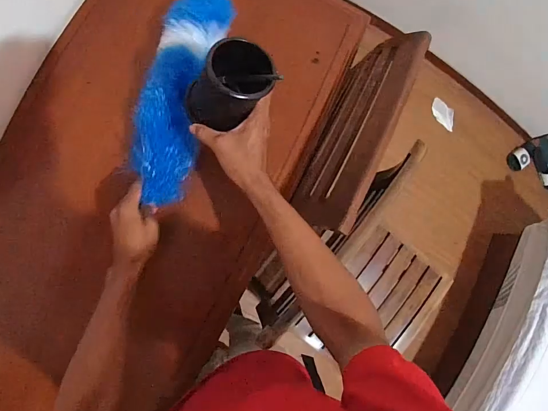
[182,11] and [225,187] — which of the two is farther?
[225,187]

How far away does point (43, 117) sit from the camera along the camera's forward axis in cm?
59.2

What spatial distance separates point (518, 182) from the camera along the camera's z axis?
1.548 meters

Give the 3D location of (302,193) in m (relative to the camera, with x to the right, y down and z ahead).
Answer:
(0.050, -0.020, 0.625)

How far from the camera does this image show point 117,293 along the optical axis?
43.8cm

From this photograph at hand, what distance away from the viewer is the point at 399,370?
30.5 centimetres

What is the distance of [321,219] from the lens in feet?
1.841

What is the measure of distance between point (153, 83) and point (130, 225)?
0.235 metres

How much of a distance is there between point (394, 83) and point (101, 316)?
1.963 ft

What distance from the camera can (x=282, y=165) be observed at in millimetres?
651

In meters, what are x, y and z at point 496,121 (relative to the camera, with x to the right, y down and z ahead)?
(1.206, -0.442, 1.588)

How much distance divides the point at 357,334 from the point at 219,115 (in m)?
0.327

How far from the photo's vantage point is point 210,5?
1.764 feet

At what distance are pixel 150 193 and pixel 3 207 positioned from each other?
0.387 meters

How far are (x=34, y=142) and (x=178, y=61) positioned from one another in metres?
0.352

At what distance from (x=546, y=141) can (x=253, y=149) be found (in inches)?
79.43

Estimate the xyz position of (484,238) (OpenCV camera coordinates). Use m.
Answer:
(1.042, 0.149, 1.508)

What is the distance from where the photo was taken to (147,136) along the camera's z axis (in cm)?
51.8

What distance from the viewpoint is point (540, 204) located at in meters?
1.558
